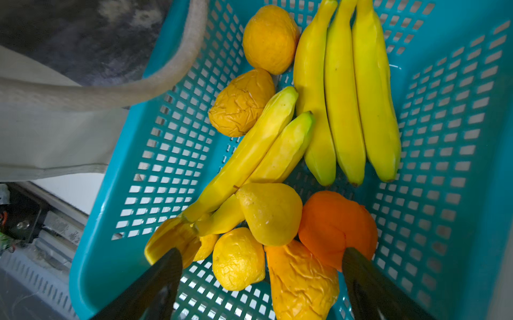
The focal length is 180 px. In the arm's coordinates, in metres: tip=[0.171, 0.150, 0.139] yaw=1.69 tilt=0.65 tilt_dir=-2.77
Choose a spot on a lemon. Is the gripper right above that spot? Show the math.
Lemon: at (238, 259)
Spot straight below the gripper: (273, 232)
Offset right in the picture: about -0.037 m
Offset up in the picture: about -0.031 m
Picture right, in the arm's axes = (cos(yaw), sin(yaw)) = (cos(1.69), sin(1.69)) = (-0.119, 0.993)
Picture up, in the arm's axes = (-sin(yaw), cos(yaw)) = (-0.993, -0.119)
Move = offset right * picture right + offset up * picture up = -0.037 * (-0.119, 0.993) + (-0.031) * (-0.993, -0.119) = (0.035, -0.033) m
Target = tip + move = (0.171, 0.150) + (0.035, -0.033) = (0.206, 0.117) m
Length of the move = sqrt(0.035^2 + (-0.033)^2) = 0.048 m
Lined up (within 0.02 m)? 0.048 >= 0.02, so no
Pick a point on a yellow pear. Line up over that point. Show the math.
Yellow pear: at (270, 213)
Spot straight below the gripper: (273, 232)
Offset right in the picture: about -0.001 m
Offset up in the picture: about 0.014 m
Picture right, in the arm's axes = (cos(yaw), sin(yaw)) = (cos(1.69), sin(1.69)) = (-0.119, 0.993)
Picture up, in the arm's axes = (-sin(yaw), cos(yaw)) = (-0.993, -0.119)
Move = offset right * picture right + offset up * picture up = -0.001 * (-0.119, 0.993) + 0.014 * (-0.993, -0.119) = (-0.014, -0.003) m
Target = tip + move = (0.171, 0.150) + (-0.014, -0.003) = (0.157, 0.147) m
Length of the move = sqrt((-0.014)^2 + (-0.003)^2) = 0.014 m
Lined up before moving (within 0.02 m)? 0.014 < 0.02, so yes
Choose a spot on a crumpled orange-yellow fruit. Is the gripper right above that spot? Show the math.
Crumpled orange-yellow fruit: at (302, 279)
Spot straight below the gripper: (273, 232)
Offset right in the picture: about 0.023 m
Offset up in the picture: about -0.037 m
Picture right, in the arm's axes = (cos(yaw), sin(yaw)) = (cos(1.69), sin(1.69)) = (-0.119, 0.993)
Picture up, in the arm's axes = (-sin(yaw), cos(yaw)) = (-0.993, -0.119)
Move = offset right * picture right + offset up * picture up = 0.023 * (-0.119, 0.993) + (-0.037) * (-0.993, -0.119) = (0.034, 0.027) m
Target = tip + move = (0.171, 0.150) + (0.034, 0.027) = (0.205, 0.177) m
Length of the move = sqrt(0.034^2 + 0.027^2) = 0.043 m
Lined up (within 0.02 m)? 0.043 >= 0.02, so no
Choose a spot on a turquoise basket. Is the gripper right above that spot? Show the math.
Turquoise basket: at (111, 194)
Spot straight below the gripper: (273, 232)
Offset right in the picture: about -0.132 m
Offset up in the picture: about 0.030 m
Picture right, in the arm's axes = (cos(yaw), sin(yaw)) = (cos(1.69), sin(1.69)) = (-0.119, 0.993)
Picture up, in the arm's axes = (-sin(yaw), cos(yaw)) = (-0.993, -0.119)
Move = offset right * picture right + offset up * picture up = -0.132 * (-0.119, 0.993) + 0.030 * (-0.993, -0.119) = (-0.014, -0.135) m
Target = tip + move = (0.171, 0.150) + (-0.014, -0.135) = (0.157, 0.015) m
Length of the move = sqrt((-0.014)^2 + (-0.135)^2) = 0.136 m
Lined up (within 0.02 m)? 0.136 >= 0.02, so no
